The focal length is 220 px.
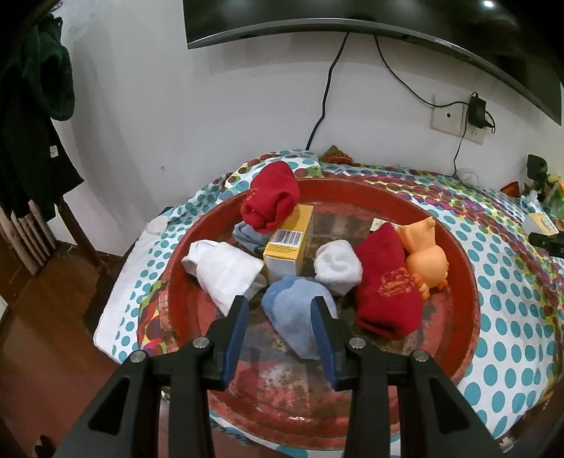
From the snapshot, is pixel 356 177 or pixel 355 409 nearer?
pixel 355 409

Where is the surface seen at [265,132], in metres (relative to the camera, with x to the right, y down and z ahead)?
(-0.031, -0.262, 0.464)

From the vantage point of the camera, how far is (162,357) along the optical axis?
0.070 meters

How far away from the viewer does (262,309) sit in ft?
0.659

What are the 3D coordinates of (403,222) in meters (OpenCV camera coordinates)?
(0.178, -0.030, 0.273)

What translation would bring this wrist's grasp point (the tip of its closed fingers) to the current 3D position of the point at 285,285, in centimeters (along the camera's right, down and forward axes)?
(0.6, -0.1, 4.1)

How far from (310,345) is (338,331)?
68 mm

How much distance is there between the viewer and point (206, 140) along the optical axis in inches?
19.86

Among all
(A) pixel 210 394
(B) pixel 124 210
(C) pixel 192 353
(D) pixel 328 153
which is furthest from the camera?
(B) pixel 124 210

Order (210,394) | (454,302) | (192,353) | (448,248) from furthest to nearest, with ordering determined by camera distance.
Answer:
(448,248) > (454,302) > (210,394) > (192,353)

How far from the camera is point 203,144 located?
0.512 meters

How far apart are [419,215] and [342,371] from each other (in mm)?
259

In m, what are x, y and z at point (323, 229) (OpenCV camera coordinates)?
(0.059, -0.018, 0.283)

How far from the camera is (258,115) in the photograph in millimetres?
437

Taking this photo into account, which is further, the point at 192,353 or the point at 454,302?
the point at 454,302

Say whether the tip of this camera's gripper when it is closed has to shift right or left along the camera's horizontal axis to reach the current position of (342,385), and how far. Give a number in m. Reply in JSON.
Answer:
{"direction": "right", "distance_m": 0.023}

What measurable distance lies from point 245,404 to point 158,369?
3.97 inches

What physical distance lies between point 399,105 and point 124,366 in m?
0.551

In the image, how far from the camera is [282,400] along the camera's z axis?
0.441ft

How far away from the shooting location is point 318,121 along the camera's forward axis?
0.421m

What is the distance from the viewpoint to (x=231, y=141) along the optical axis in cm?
49.5

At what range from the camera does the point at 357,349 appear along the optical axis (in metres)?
0.071

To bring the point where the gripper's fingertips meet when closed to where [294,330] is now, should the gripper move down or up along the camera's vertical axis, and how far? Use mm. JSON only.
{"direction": "down", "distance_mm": 28}

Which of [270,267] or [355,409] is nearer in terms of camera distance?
[355,409]

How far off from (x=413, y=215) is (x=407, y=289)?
15.8cm

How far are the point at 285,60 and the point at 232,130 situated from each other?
0.709ft

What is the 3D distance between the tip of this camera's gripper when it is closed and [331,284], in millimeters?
61
